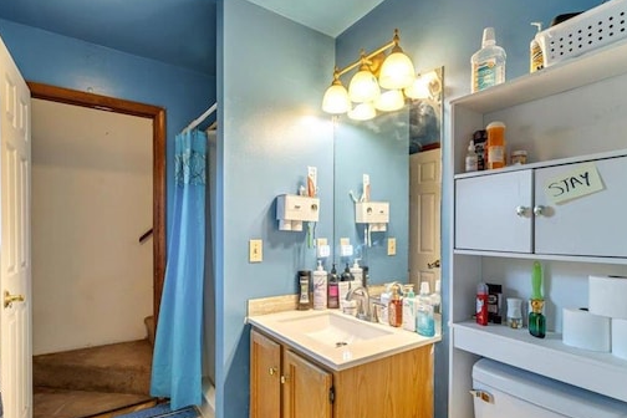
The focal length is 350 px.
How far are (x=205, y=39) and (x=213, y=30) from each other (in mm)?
121

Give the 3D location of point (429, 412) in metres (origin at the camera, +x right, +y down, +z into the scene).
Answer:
(0.49, 0.86, 1.40)

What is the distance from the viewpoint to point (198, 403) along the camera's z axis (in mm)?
2337

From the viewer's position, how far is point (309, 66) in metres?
2.12

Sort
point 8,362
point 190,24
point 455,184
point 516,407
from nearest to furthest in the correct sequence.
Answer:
point 516,407 → point 455,184 → point 8,362 → point 190,24

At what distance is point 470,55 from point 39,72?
2458 millimetres

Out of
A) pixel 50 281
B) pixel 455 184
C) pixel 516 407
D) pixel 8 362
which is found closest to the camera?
pixel 516 407

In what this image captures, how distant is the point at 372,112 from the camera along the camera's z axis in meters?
1.94

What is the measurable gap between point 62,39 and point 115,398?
7.97ft

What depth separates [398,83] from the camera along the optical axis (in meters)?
1.63

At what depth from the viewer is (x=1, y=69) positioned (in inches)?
63.2

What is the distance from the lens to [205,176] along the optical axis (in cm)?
248

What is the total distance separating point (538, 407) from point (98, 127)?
12.4 ft

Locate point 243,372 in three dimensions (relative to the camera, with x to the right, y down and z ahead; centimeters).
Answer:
(-36, 86, 181)

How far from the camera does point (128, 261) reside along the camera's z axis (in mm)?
3412

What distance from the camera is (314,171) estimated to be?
206 cm

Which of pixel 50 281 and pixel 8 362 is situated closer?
pixel 8 362

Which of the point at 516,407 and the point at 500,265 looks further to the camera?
the point at 500,265

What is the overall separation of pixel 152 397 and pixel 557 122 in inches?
113

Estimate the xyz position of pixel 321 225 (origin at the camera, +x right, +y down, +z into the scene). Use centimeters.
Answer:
(5, 10, 208)

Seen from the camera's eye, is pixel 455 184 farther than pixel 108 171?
No

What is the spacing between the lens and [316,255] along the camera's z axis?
2.05 meters

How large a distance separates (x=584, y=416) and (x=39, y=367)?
11.4 ft
